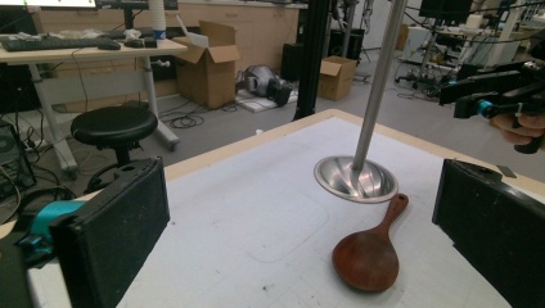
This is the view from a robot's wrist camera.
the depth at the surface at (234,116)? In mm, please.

roughly 2355 millimeters

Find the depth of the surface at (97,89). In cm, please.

roughly 173.8 centimeters

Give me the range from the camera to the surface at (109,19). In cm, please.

roughly 208.3 centimeters

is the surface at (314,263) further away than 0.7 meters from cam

no

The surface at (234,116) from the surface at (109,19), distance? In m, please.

roughly 1.171 meters

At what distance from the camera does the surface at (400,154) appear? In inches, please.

roughly 23.6 inches

